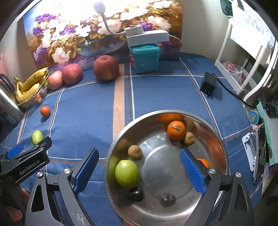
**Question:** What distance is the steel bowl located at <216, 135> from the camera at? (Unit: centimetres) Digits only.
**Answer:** 17.1

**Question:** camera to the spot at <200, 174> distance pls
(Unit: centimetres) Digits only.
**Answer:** 6.6

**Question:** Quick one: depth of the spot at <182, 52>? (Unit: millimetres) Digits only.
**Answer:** 385

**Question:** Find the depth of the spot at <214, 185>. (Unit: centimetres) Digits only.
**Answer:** 5.1

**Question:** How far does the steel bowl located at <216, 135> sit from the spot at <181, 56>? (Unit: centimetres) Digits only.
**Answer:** 35.4

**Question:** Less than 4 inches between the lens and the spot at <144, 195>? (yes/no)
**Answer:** No.

